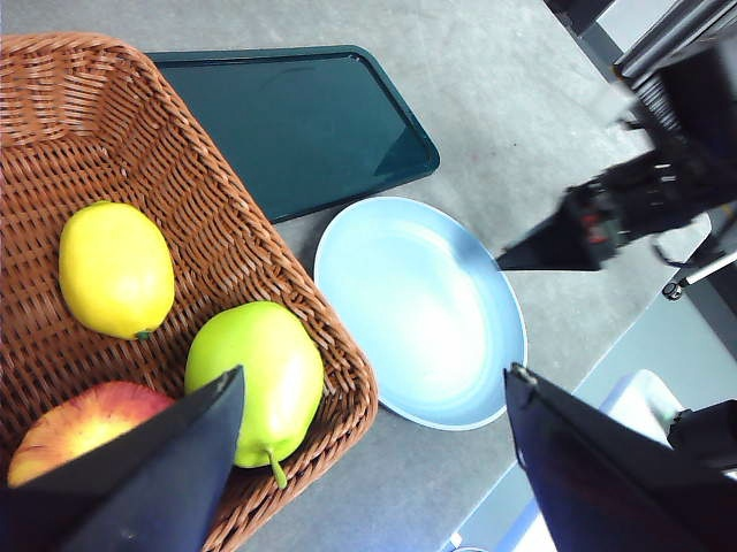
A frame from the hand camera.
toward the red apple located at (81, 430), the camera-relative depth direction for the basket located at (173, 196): closer
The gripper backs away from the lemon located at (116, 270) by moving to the right.
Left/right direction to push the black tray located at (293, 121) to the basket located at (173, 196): left.
